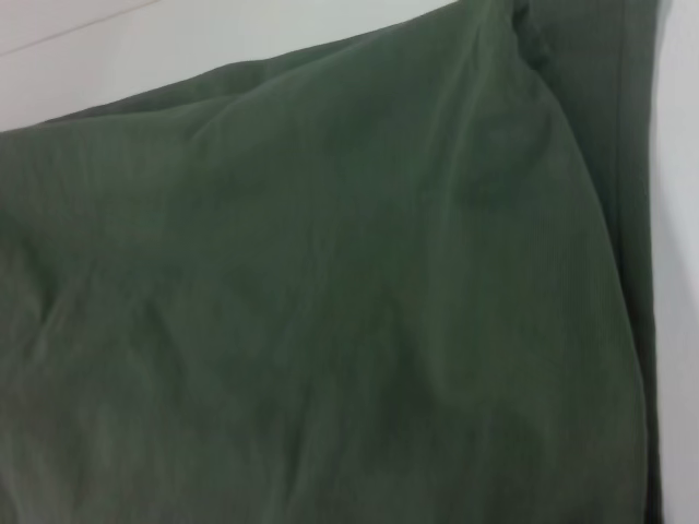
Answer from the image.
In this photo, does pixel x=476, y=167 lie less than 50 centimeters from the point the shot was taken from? Yes
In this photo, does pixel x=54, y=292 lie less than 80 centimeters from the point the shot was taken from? Yes
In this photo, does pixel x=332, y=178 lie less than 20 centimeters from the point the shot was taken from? No
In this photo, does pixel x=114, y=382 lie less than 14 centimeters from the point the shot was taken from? No
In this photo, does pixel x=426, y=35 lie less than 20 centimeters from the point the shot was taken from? No
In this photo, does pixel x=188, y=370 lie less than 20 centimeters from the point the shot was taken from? No
